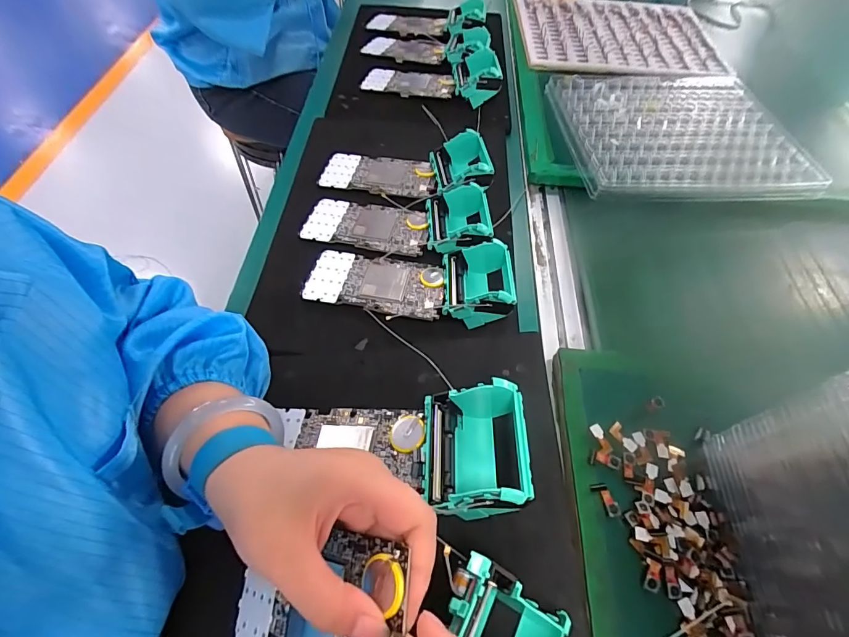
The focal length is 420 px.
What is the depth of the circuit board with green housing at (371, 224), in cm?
42.8
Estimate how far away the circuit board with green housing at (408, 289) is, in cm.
38.7
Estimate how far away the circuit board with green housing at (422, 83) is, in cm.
59.6
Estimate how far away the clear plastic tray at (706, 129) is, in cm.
55.3
